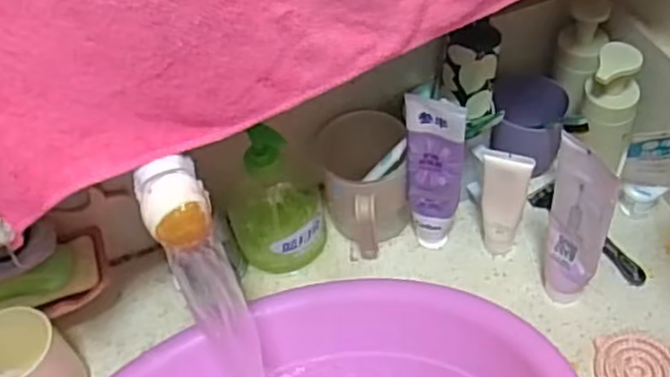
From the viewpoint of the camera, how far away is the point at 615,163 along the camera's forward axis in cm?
66.2

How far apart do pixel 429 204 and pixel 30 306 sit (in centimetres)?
34.0

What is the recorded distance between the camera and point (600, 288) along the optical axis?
0.651 m

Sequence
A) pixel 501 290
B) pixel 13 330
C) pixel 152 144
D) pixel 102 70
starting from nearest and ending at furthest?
pixel 102 70
pixel 152 144
pixel 13 330
pixel 501 290

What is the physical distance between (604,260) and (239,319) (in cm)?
36.4

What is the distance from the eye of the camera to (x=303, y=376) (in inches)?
25.95

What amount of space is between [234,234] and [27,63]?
30.2 cm

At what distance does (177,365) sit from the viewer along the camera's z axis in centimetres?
64.2

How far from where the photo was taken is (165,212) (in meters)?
0.451

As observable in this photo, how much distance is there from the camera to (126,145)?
47.2 centimetres

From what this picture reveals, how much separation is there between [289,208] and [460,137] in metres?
0.180

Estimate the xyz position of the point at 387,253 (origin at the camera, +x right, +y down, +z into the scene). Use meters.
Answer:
(0.053, 0.064, 0.700)

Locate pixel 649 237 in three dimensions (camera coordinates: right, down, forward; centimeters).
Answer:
(31.4, 5.0, 67.8)

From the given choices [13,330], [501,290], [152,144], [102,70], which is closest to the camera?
[102,70]

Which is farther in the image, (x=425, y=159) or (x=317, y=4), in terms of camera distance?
(x=425, y=159)

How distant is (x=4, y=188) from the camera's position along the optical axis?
432 mm

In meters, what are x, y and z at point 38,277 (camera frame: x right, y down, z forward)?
(-0.240, 0.073, 0.628)

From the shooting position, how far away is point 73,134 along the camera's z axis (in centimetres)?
45.4

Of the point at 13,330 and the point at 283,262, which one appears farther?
the point at 283,262

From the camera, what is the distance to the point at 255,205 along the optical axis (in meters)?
0.671

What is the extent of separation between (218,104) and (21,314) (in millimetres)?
265

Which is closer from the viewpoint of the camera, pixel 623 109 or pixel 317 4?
pixel 317 4
